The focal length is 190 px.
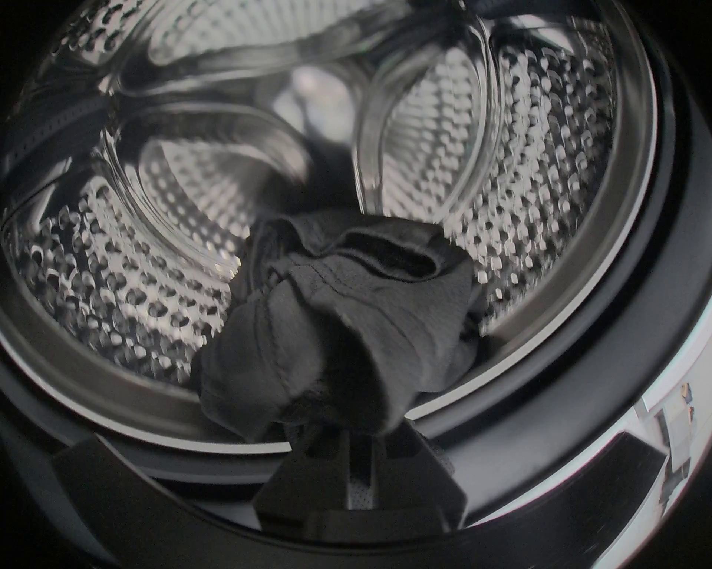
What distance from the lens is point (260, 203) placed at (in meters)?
0.206

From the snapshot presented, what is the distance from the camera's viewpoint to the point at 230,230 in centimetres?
22.4

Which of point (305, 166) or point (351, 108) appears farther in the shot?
point (305, 166)

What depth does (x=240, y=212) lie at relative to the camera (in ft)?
0.698

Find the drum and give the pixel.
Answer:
(147, 282)

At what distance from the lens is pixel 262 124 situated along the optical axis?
136 millimetres

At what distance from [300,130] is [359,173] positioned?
74mm

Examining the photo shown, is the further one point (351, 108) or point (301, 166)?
point (301, 166)

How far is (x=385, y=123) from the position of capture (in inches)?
6.37

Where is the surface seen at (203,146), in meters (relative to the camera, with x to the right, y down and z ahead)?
(-0.155, -0.142, 0.138)

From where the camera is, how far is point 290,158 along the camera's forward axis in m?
0.168

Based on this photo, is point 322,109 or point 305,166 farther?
point 305,166

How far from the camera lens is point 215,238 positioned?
0.222 meters

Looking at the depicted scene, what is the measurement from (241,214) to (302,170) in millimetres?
100

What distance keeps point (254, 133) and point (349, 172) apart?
0.340 ft

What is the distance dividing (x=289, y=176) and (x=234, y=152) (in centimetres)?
6.6

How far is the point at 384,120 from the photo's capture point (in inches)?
6.19

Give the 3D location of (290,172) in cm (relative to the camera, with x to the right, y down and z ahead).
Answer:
(-6.7, -11.9, 18.0)
